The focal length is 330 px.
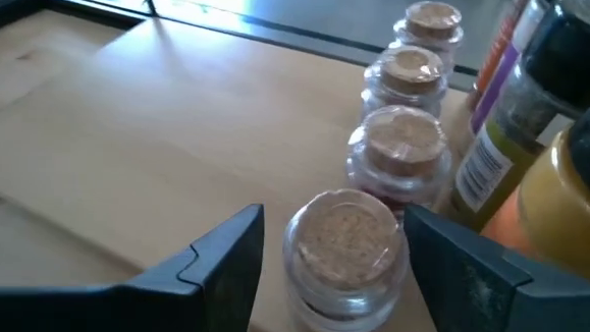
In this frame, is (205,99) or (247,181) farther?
(205,99)

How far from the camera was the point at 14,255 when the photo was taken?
8.10 inches

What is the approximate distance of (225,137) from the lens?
0.668ft

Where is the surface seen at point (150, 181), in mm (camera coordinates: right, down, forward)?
(-79, 9, 183)

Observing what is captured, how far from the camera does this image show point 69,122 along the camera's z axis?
0.216m

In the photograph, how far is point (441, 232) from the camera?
0.081m

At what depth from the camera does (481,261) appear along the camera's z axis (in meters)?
0.066

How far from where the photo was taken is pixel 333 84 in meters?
0.236

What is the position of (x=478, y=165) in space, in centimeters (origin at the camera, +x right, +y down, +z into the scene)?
(7.2, 0.0, 12.6)

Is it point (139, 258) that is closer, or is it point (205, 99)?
point (139, 258)

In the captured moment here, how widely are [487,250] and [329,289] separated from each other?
4.0cm

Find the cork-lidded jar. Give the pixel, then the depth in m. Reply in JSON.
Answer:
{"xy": [346, 243], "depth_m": 0.093}

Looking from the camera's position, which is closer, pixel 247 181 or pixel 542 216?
pixel 542 216

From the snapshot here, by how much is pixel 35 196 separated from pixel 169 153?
7.1cm

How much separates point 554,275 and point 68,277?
0.231 metres

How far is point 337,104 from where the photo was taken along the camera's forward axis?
221 mm

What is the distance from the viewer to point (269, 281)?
146 mm

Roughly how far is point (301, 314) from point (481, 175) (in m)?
0.085

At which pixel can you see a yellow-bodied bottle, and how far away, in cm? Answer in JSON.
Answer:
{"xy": [574, 211], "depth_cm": 6.9}
